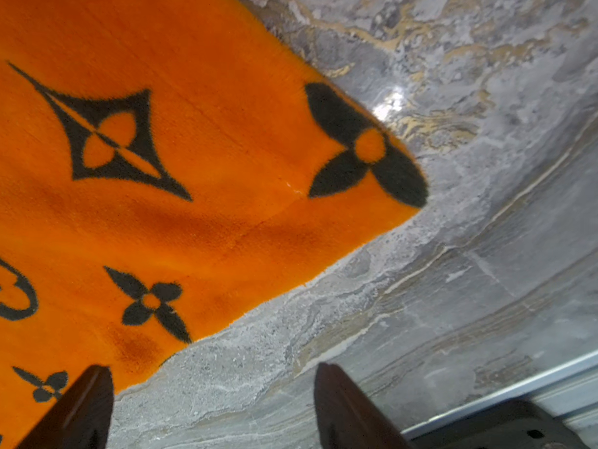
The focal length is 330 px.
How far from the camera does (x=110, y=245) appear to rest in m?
0.147

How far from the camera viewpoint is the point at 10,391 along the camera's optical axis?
0.698ft

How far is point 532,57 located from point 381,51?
49 millimetres

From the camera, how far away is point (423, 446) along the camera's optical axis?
25.7cm

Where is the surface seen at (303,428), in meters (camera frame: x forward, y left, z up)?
(0.251, 0.001, -0.134)

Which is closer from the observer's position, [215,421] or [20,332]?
[20,332]

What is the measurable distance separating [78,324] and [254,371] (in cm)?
11.2

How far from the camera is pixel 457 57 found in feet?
0.401

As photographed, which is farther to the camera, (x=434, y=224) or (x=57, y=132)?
(x=434, y=224)

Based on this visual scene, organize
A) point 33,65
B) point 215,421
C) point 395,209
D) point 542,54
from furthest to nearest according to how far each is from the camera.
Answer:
point 215,421, point 395,209, point 542,54, point 33,65

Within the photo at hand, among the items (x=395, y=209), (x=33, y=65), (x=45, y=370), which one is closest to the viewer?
(x=33, y=65)

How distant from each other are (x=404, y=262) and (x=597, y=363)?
122 millimetres

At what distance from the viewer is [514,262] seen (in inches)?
6.92

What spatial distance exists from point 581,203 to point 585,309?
6.0 cm

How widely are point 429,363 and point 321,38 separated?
177mm

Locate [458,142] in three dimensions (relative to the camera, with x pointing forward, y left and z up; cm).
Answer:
(14.0, -5.7, 3.0)

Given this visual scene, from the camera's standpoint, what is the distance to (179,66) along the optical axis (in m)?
0.108

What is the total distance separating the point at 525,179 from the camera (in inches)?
5.97

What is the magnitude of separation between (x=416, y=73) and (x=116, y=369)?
22.6cm

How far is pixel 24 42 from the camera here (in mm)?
95

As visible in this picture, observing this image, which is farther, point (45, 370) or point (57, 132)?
point (45, 370)

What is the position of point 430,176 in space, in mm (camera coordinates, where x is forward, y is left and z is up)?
(147, -50, 19)

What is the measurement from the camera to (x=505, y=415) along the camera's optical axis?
9.37 inches
